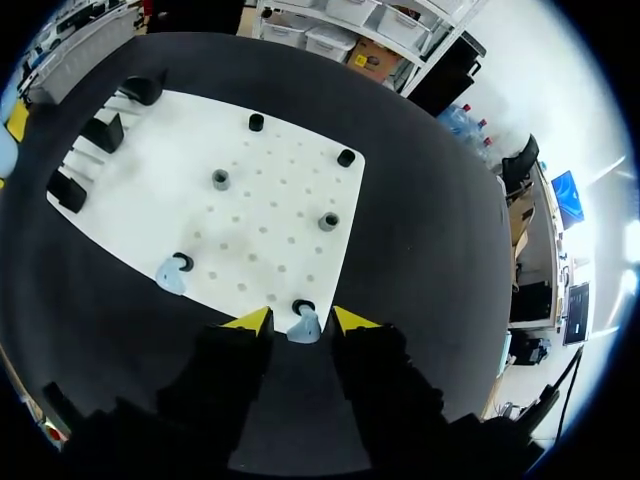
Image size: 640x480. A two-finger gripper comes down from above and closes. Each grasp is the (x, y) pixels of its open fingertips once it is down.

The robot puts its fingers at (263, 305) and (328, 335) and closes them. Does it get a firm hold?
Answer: Yes

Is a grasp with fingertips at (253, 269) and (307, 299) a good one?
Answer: No

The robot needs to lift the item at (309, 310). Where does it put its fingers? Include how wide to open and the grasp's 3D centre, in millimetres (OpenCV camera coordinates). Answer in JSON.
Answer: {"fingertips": [[273, 303], [324, 332]], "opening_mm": 37, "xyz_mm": [-5, 53, 122]}

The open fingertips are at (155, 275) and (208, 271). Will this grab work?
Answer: Yes

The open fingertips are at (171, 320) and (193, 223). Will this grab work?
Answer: Yes

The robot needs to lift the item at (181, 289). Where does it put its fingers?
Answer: [[163, 256], [201, 297]]

